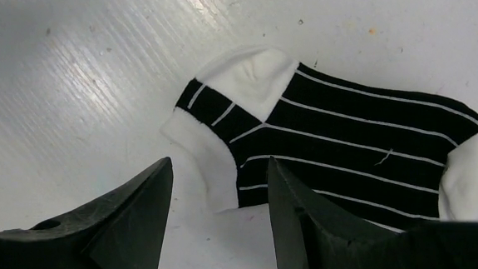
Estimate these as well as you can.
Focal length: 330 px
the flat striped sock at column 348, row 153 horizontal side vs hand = Right.
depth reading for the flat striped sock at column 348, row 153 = 197 millimeters.
